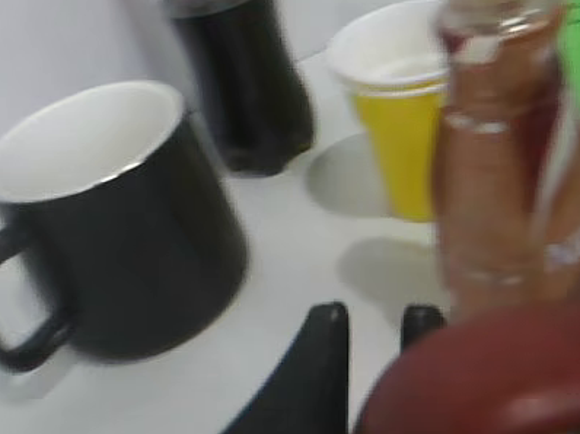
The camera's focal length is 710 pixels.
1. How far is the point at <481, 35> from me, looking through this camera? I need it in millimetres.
Approx. 185 mm
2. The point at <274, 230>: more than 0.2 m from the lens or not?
Yep
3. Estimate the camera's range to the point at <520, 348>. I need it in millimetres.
Approx. 70 mm
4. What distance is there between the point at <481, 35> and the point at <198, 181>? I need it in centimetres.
Approx. 14.5 cm
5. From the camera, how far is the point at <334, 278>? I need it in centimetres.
Approx. 31.9 cm
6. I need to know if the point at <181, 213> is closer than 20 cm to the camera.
Nope
